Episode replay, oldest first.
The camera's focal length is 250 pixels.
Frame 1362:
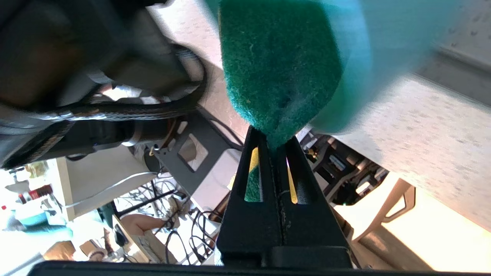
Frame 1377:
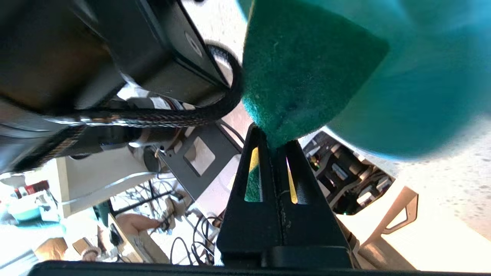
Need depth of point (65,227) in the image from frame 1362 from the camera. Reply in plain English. That's 325.3 cm.
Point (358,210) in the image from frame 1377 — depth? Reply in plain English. About 102.1 cm from the camera.
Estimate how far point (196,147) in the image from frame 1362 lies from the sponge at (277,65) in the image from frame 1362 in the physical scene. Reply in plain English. Roughly 38.7 cm.
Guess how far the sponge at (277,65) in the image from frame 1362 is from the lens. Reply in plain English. About 10.2 cm.
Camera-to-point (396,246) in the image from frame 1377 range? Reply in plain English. It's 102.2 cm away.
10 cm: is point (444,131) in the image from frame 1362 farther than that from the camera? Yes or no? Yes
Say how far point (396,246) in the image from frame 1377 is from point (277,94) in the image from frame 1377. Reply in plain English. Just about 120.6 cm.
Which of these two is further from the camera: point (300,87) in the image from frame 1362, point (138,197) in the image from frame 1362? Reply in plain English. That would be point (138,197) in the image from frame 1362.
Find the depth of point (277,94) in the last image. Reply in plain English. The camera is 10.3 cm from point (277,94) in the last image.
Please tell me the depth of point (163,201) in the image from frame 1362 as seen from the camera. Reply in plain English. Its depth is about 232.8 cm.
